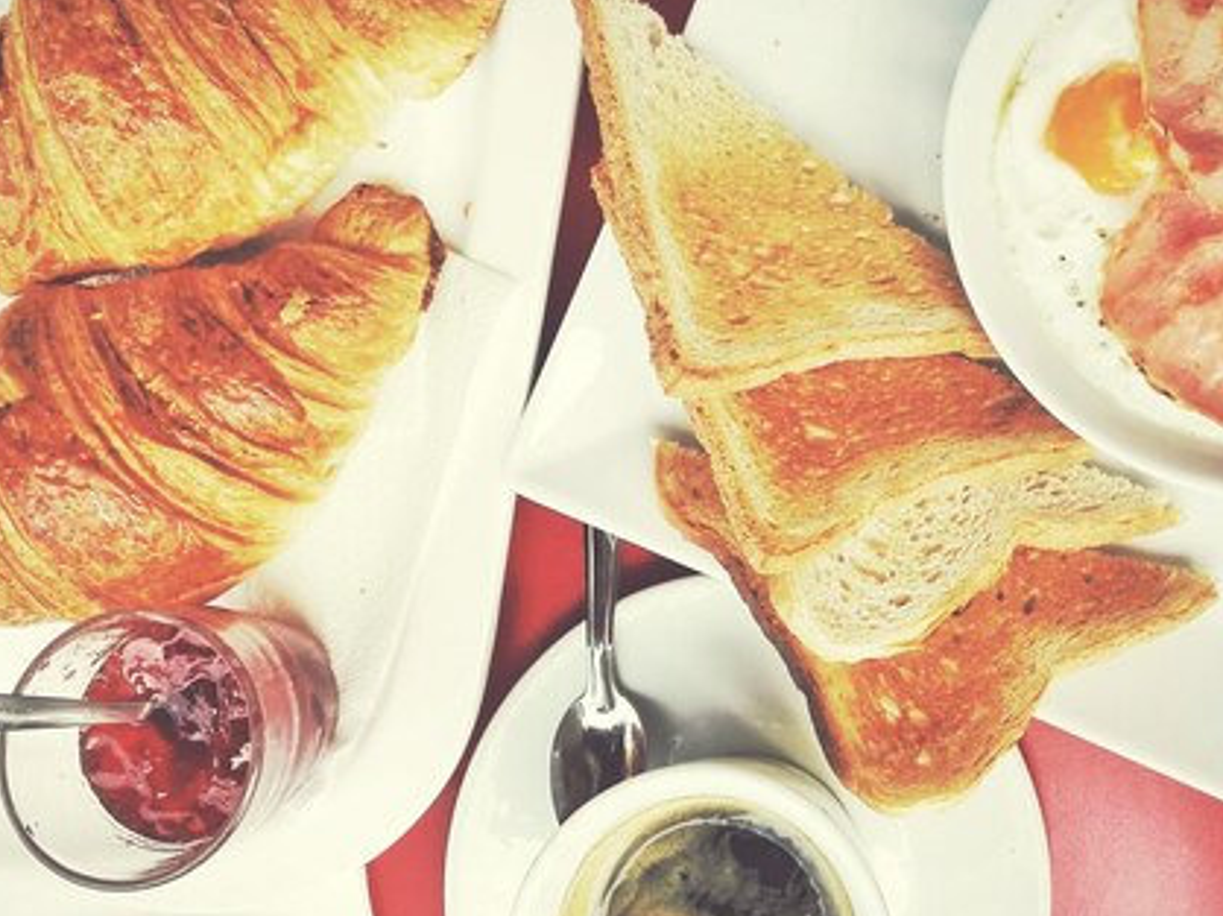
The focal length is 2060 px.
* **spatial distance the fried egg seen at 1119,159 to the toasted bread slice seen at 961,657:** 0.124 m
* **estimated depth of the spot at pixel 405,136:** 0.501 m
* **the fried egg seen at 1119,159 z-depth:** 0.425 m
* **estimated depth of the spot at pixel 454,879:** 0.502 m
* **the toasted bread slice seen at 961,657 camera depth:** 0.484 m
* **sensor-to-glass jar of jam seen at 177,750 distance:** 0.484 m
